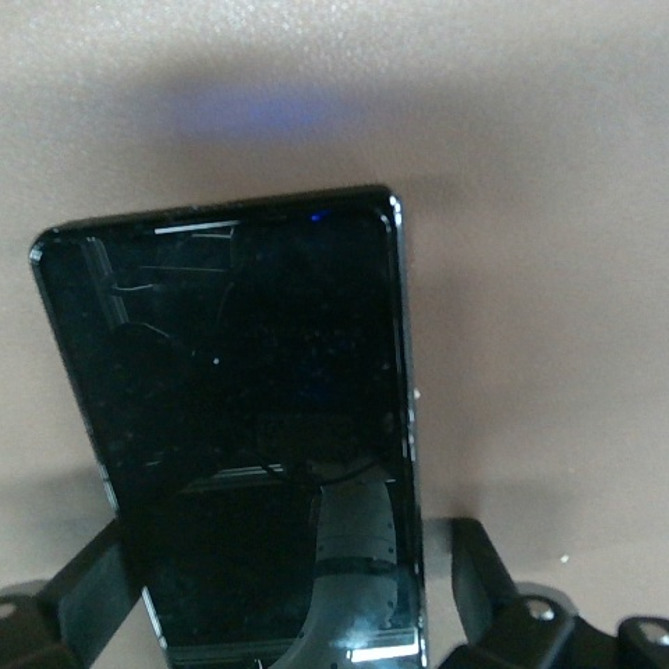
Input: In your own frame, how far and which ways do you need to move to touch the phone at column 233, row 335 in cm? Reply in plain English.
Output: Head 1.1 centimeters left, 6.6 centimeters up and 4.7 centimeters back.
